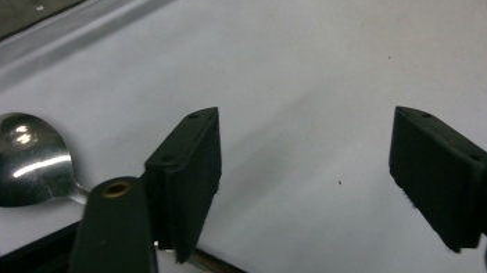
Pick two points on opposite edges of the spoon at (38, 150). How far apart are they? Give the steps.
Real size ~ 3.7 cm
Opposite edges: (38, 117), (38, 203)
Size in pixels = 203 - 117 = 86 px
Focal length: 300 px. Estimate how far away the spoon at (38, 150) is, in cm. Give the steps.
Depth = focal length * real size / size in pixels = 300 * 3.7 / 86 = 12.9 cm
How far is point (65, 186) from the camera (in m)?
0.12
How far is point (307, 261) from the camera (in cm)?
13.0
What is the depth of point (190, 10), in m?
0.17
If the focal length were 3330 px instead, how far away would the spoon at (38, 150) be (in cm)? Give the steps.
Depth = focal length * real size / size in pixels = 3330 * 3.7 / 86 = 143.3 cm
